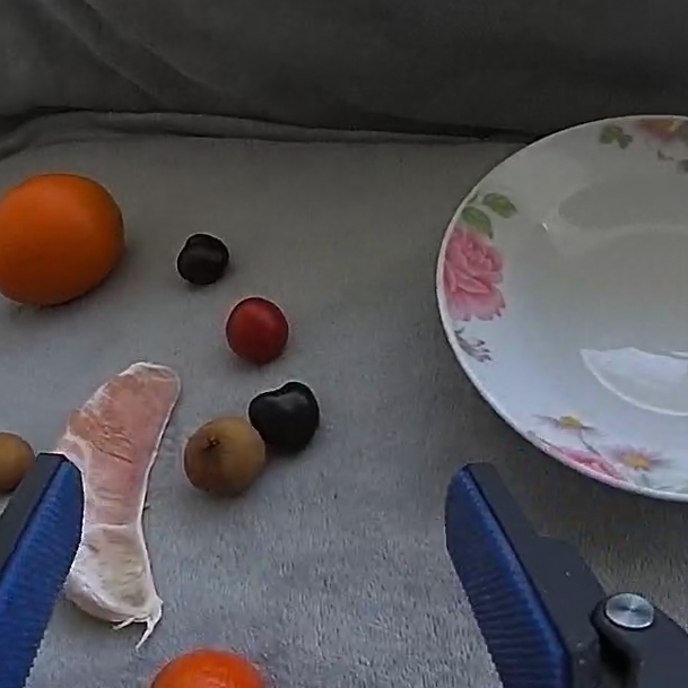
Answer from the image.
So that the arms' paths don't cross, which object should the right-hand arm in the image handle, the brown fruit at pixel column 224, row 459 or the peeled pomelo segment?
the brown fruit

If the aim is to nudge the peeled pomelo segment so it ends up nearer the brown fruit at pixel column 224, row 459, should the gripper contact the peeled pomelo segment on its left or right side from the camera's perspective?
left

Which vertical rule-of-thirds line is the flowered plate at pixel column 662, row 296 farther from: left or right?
left

